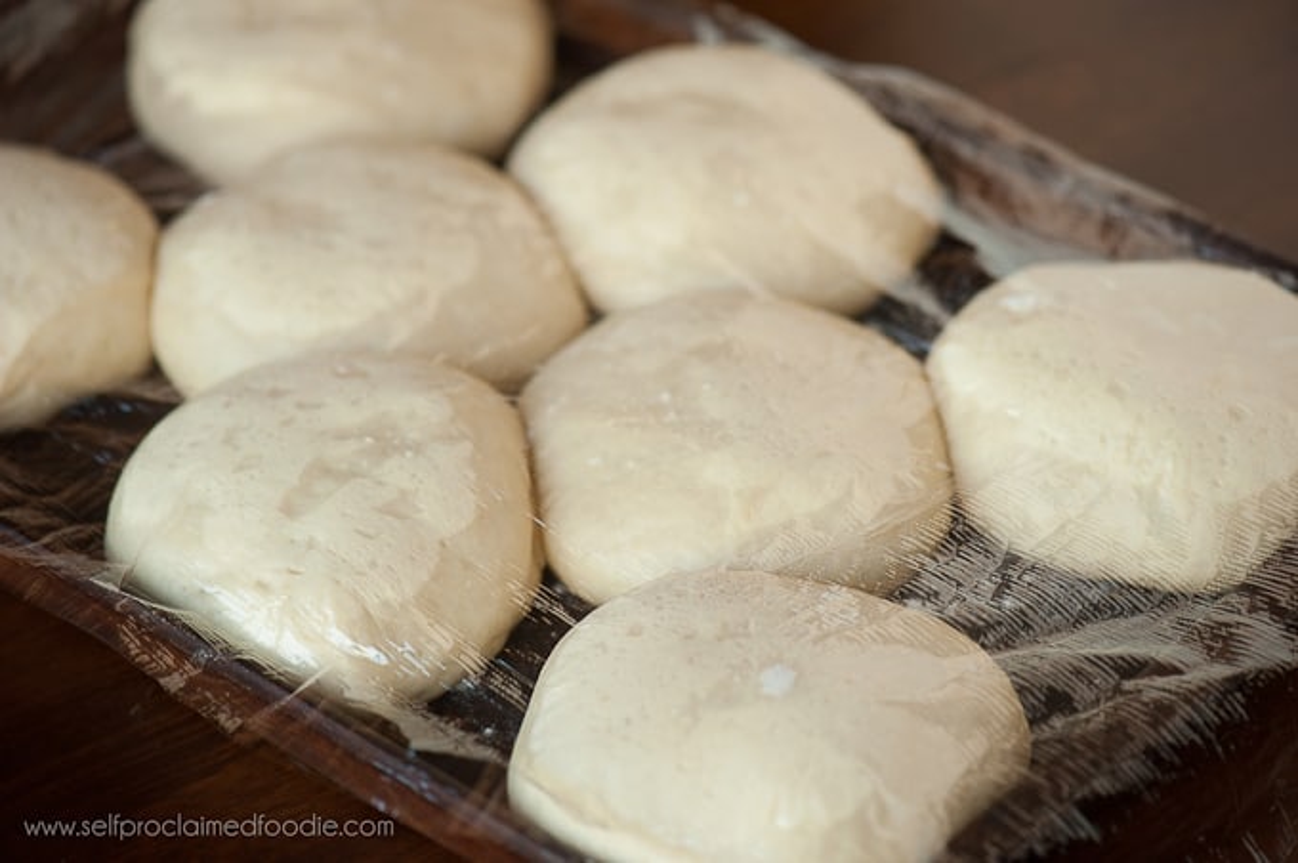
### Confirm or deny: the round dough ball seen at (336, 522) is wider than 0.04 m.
yes

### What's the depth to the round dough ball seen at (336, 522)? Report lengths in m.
approximately 0.505 m

